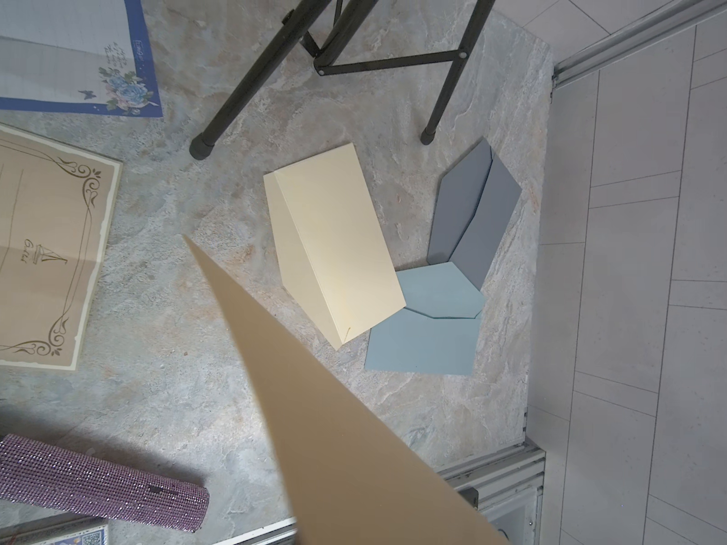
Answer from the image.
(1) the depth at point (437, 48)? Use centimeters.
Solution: About 46 cm
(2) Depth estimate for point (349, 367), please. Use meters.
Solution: About 0.41 m
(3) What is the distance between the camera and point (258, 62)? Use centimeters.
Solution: About 23 cm
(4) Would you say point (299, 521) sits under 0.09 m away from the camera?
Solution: Yes
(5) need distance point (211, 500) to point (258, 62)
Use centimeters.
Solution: About 41 cm
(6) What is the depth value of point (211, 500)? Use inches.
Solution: About 13 in
